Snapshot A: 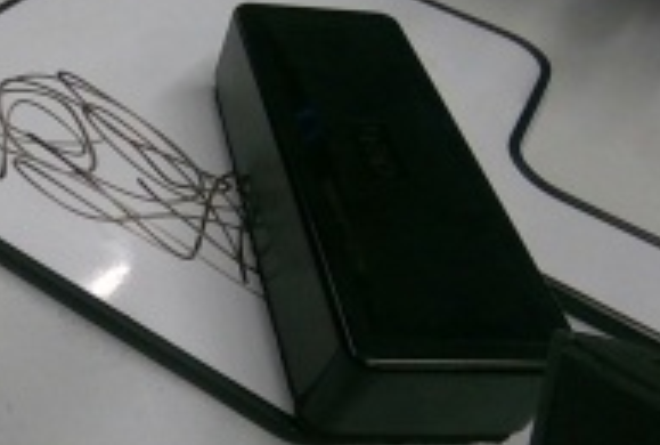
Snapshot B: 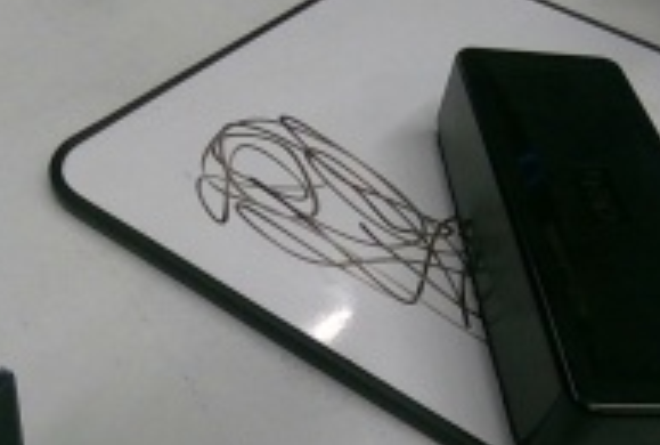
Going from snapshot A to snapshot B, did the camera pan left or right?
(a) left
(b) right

a

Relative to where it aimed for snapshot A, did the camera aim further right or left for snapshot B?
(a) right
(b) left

b

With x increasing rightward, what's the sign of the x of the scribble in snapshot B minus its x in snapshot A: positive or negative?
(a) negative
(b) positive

b

